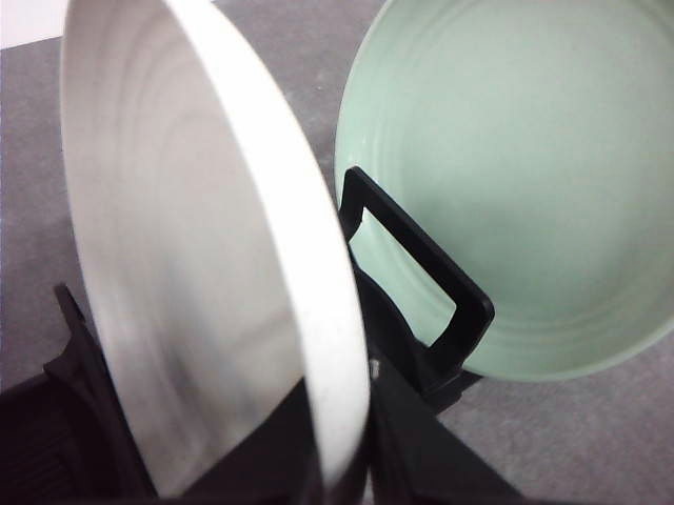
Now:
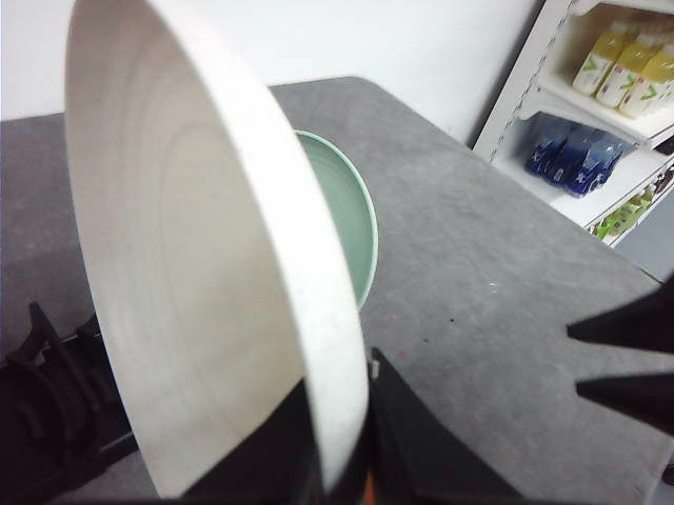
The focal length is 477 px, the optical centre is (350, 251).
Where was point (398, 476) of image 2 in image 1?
on the gripper
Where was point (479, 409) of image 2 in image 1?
out of view
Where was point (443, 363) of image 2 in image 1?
out of view
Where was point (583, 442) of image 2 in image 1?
out of view
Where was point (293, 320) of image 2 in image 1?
moved
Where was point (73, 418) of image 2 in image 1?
[137, 491]
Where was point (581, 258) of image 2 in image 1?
out of view
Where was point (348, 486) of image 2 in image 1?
on the gripper
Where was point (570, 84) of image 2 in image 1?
out of view
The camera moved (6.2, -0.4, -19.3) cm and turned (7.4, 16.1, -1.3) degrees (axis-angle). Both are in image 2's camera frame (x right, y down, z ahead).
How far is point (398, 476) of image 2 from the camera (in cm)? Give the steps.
Same point in image 1: it moves with the camera, so can't triangulate
Depth ≈ 7.9 cm
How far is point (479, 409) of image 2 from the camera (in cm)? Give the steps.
Same point in image 1: out of view, so can't triangulate
Depth ≈ 48.4 cm
